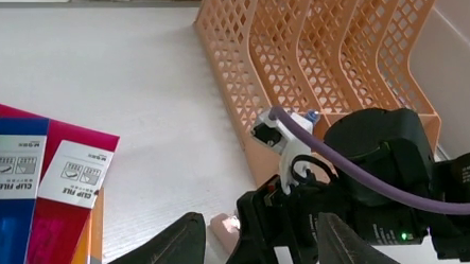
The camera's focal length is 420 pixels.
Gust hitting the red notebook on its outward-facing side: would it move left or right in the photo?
right
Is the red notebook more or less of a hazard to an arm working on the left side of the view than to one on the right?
more
